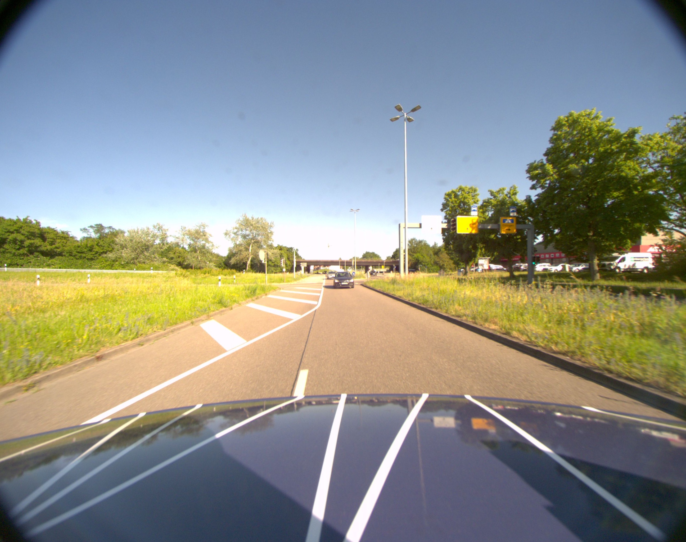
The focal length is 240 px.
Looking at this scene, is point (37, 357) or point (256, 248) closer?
point (37, 357)

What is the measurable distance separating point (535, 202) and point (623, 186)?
7526 mm

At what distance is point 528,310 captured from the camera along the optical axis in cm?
570

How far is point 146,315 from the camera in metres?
8.04

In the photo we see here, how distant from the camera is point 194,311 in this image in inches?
345

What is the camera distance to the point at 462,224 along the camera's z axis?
23147 mm

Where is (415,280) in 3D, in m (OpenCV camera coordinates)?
(4.56, 0.41, 15.52)

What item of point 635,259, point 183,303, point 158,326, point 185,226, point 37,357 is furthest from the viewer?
point 185,226

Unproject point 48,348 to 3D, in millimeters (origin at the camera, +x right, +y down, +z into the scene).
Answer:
(-5373, 1356, 4372)

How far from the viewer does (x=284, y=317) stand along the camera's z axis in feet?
29.4

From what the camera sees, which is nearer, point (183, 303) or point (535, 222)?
point (183, 303)

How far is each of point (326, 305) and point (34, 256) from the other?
193 feet

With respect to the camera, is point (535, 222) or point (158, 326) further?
point (535, 222)

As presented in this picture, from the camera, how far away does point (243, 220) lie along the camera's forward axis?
60.8 metres

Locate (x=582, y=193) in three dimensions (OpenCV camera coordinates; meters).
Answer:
(20.23, -6.81, 20.46)

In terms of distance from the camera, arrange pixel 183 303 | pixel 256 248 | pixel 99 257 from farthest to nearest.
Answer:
pixel 256 248 → pixel 99 257 → pixel 183 303

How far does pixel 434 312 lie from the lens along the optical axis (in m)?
8.17

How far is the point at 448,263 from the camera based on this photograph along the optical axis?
213ft

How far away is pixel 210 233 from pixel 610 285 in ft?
218

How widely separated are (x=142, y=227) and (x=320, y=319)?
58453 millimetres

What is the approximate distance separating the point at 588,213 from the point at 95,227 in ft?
391

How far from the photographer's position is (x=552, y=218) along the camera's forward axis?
82.2ft

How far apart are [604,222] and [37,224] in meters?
80.1
